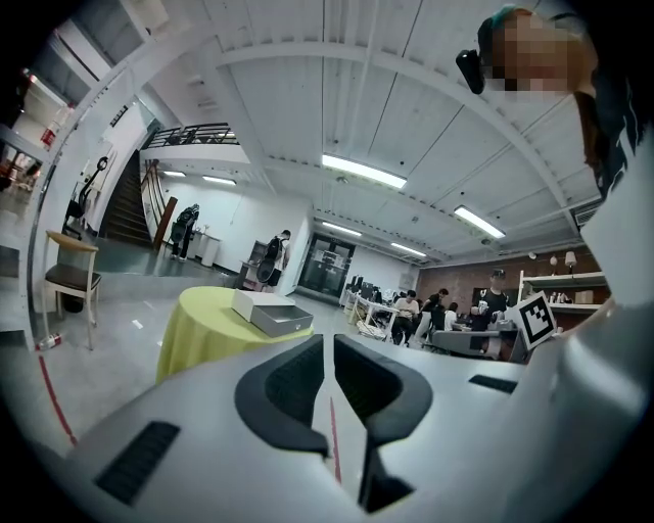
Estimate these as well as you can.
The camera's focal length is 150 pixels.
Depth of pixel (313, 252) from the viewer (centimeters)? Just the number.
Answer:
496
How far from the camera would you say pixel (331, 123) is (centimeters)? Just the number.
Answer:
166
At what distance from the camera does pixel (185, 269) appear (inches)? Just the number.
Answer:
88
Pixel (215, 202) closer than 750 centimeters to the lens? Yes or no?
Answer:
Yes
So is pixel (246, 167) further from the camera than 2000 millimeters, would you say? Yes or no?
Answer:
Yes
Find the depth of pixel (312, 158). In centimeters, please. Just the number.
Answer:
250
